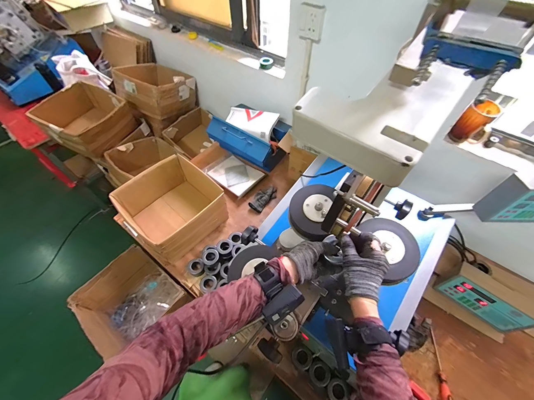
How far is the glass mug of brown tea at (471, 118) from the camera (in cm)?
70.9
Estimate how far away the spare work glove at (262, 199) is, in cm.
107.3
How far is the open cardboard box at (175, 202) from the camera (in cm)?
93.3
